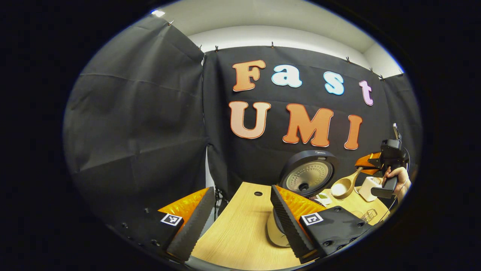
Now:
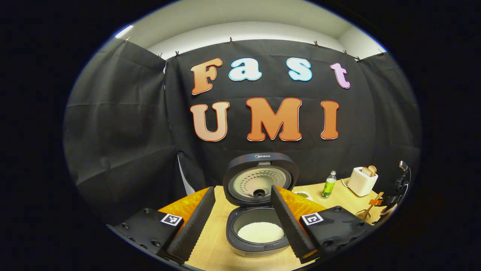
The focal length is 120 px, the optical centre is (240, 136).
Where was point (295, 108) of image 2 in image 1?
[327, 118]
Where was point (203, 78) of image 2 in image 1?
[245, 77]
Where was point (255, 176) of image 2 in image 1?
[308, 170]
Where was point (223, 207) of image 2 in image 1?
[253, 203]
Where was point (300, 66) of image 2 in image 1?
[335, 80]
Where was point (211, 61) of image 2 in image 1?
[254, 62]
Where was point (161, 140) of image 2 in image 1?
[194, 131]
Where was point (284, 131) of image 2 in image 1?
[316, 137]
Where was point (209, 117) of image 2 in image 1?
[248, 115]
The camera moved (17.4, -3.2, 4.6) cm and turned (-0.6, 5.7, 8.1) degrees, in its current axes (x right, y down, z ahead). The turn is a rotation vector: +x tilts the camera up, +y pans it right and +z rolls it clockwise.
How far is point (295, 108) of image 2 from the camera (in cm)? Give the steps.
Match in image 1: (327, 118)
Lens distortion: too large to triangulate
Depth ≈ 72.0 cm
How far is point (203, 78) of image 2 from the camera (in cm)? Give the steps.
Match in image 1: (245, 77)
Lens distortion: too large to triangulate
Depth ≈ 81.8 cm
